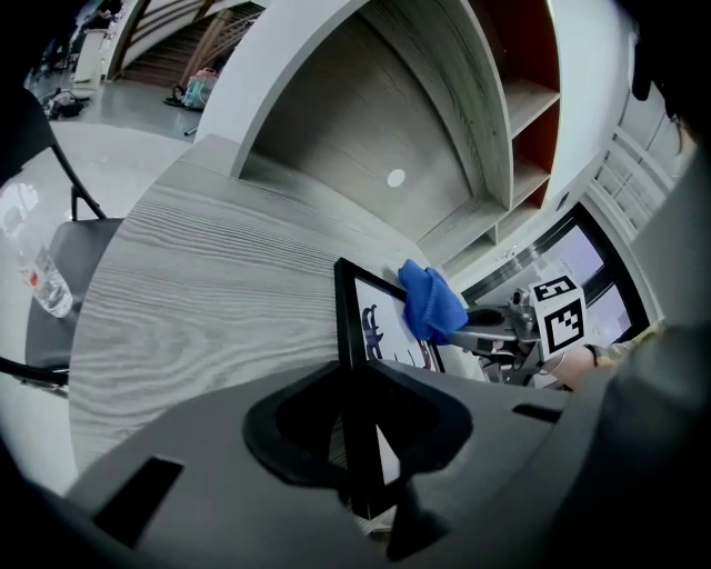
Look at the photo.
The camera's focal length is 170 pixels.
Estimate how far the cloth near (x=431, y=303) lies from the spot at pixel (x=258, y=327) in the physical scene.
17.6 centimetres
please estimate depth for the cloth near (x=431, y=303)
18.6 centimetres
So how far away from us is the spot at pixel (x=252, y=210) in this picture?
14.4 centimetres
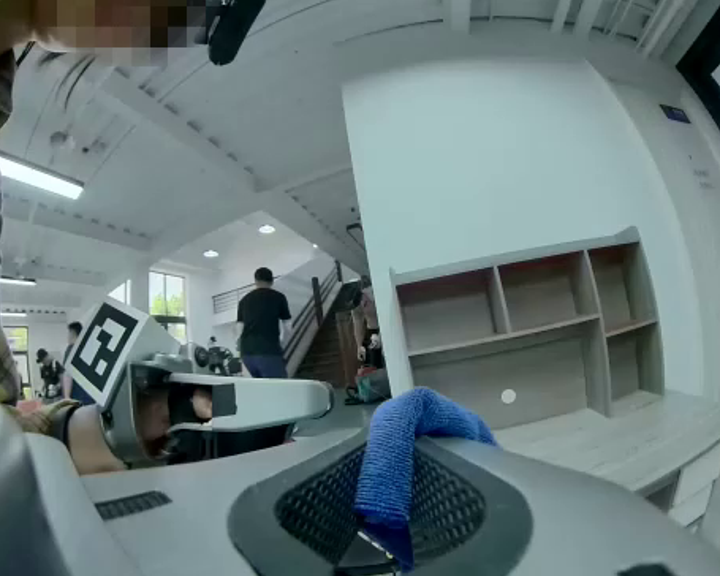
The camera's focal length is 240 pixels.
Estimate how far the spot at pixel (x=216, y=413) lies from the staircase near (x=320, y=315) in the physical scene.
458.9 centimetres
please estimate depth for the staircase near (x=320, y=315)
463.1 centimetres
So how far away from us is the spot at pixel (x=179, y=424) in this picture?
11.5 centimetres
